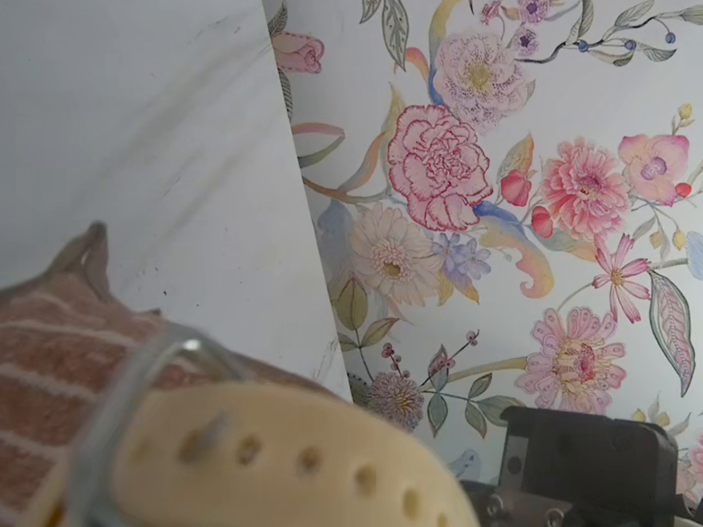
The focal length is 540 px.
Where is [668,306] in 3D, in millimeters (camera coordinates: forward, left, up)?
(617, -405, -53)

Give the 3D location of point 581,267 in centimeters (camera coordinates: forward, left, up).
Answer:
(64.8, -29.6, -0.5)

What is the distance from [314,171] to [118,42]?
331 mm

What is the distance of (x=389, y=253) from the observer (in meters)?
0.73

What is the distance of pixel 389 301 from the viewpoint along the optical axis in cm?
74.0

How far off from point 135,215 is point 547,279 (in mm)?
464

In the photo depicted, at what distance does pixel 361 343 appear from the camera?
763 mm

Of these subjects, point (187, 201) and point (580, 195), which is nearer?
point (187, 201)

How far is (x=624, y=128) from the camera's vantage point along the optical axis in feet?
1.98

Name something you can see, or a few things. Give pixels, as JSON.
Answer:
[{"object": "cream watch", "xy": [275, 449]}]

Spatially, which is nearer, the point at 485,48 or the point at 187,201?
the point at 187,201

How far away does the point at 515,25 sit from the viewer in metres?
0.63

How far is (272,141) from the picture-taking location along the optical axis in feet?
2.03

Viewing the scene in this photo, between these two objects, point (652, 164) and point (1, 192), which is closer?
point (1, 192)

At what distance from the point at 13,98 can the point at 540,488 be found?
341mm

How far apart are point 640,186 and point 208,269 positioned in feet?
1.61

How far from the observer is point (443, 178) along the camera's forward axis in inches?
27.13

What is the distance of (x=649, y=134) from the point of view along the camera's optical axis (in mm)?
594
